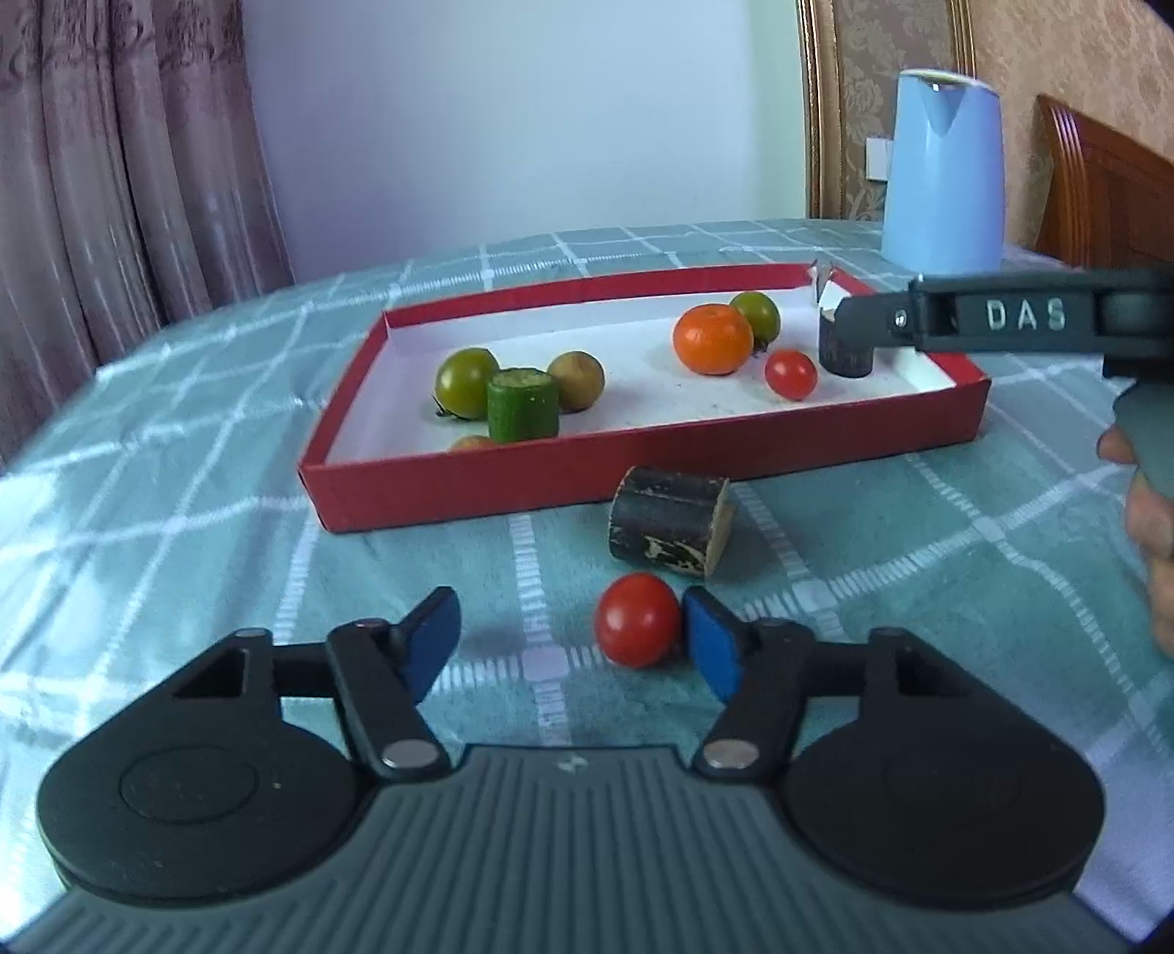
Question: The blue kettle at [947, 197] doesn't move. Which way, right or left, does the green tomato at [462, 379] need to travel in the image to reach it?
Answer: right

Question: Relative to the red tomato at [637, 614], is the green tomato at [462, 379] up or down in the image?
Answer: up

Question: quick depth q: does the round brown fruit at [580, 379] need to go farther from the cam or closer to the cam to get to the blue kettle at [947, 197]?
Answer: farther

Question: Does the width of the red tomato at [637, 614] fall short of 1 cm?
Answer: nope

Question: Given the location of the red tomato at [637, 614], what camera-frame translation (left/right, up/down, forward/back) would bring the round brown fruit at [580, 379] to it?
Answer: right by 1.3 cm, down by 8.0 cm and back by 12.3 cm

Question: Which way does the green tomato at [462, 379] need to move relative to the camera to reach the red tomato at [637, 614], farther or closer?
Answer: closer

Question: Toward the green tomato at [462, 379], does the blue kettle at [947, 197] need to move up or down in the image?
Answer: down

